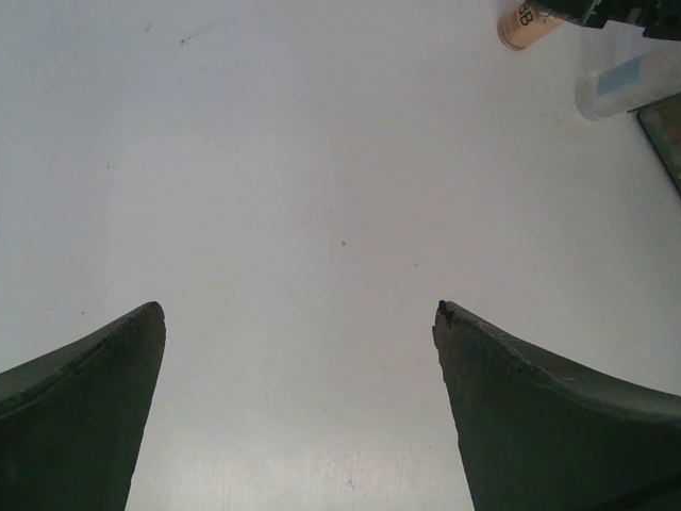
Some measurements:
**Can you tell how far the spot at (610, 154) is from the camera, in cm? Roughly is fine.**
Roughly 46 cm

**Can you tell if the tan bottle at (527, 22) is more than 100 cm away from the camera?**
No

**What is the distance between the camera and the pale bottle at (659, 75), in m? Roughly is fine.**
Roughly 0.38 m

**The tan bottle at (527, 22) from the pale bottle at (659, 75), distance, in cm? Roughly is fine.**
Roughly 11 cm

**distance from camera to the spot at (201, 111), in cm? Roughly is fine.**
Roughly 34 cm

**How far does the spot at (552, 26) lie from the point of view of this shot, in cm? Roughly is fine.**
Roughly 39 cm

